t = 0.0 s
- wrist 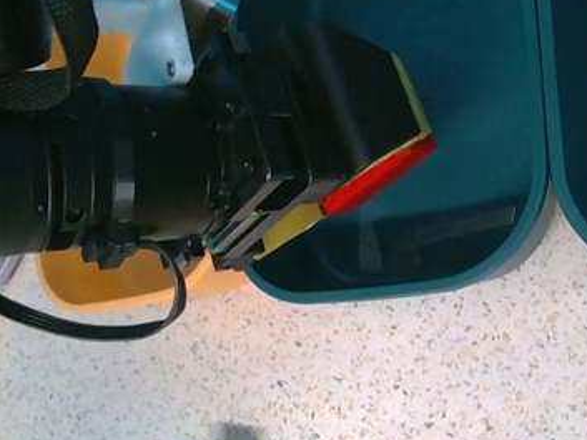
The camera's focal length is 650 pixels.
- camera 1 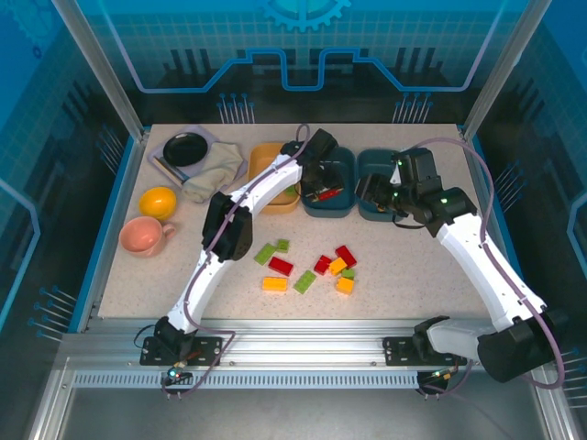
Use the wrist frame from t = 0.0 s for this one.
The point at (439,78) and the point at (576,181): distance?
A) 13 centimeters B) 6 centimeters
A
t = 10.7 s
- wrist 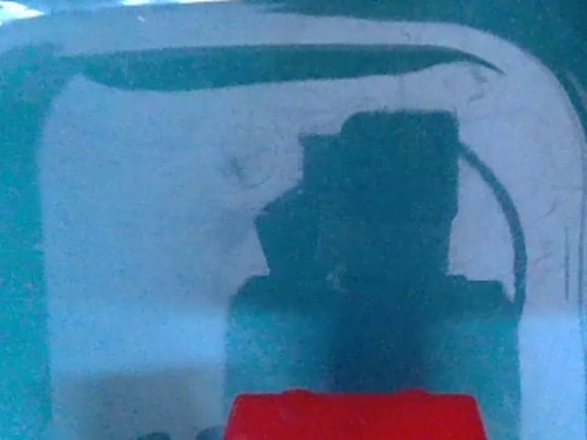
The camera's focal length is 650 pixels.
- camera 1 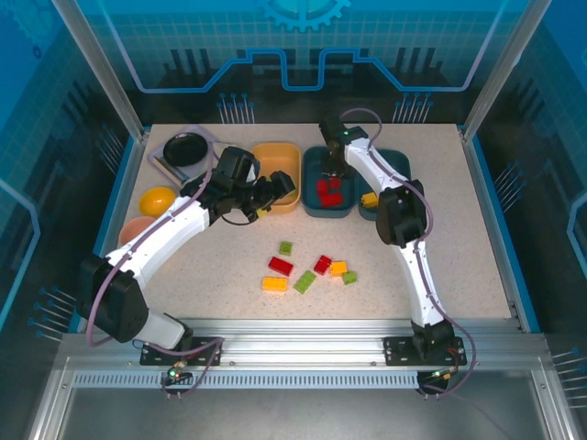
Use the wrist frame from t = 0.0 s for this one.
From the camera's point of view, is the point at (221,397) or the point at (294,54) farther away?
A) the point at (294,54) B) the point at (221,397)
B
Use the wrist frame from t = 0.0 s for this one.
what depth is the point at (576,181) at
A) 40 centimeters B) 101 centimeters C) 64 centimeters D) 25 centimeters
D
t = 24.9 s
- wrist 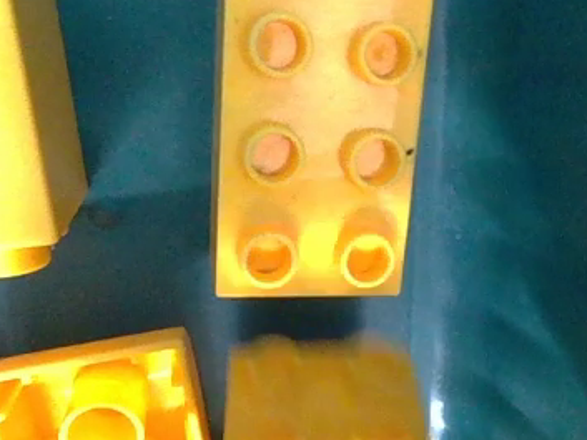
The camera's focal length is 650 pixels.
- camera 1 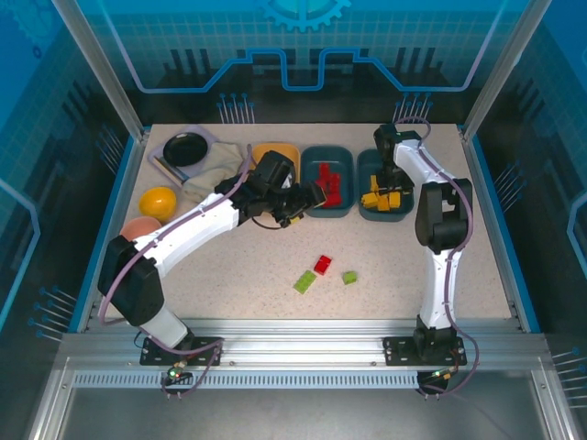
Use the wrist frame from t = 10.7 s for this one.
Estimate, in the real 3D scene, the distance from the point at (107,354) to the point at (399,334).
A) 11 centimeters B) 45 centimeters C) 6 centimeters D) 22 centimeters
C
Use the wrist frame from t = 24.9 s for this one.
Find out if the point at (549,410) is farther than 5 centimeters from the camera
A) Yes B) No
A
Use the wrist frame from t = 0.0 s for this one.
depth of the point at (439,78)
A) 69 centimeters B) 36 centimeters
B
